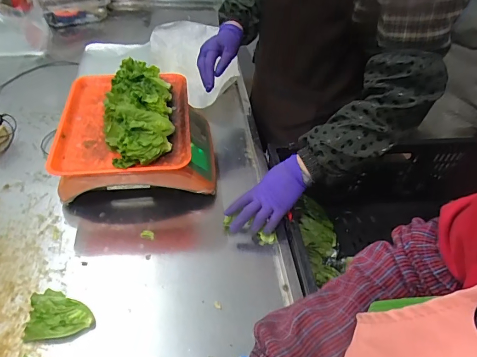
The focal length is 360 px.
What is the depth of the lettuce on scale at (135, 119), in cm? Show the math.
Endpoints: (129, 56), (137, 165)
True span: about 19.8 cm
Span in the image = sqrt((137 - 129)^2 + (165 - 56)^2) = 109 px
Distance = focal length * true span / span in the image = 360 * 19.8 / 109 = 65.4 cm
